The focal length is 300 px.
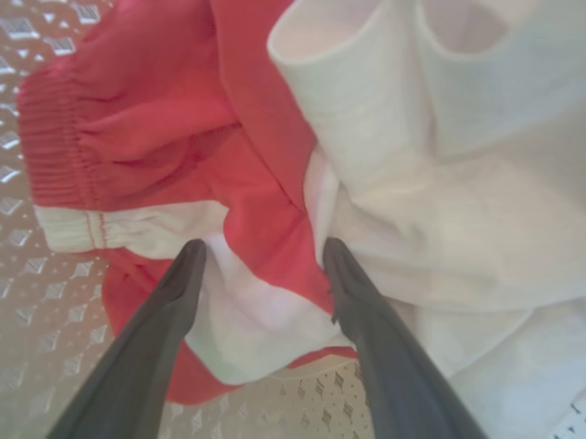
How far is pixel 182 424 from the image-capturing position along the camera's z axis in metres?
0.15

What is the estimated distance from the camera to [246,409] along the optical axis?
17.2 cm

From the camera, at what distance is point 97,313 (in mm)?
139

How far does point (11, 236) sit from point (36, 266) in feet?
0.06

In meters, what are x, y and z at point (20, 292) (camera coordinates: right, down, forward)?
(-0.107, 0.029, 0.109)

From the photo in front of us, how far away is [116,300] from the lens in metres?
0.14

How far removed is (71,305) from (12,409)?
0.04 m

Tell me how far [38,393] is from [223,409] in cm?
9.3

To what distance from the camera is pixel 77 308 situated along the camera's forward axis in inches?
5.16

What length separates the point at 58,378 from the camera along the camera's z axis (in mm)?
116

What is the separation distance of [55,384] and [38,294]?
0.04 meters

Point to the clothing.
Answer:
(252, 201)

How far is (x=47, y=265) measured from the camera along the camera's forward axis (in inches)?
4.72

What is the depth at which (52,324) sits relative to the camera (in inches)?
4.72

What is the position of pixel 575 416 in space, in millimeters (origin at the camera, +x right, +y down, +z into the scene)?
(110, 77, 118)
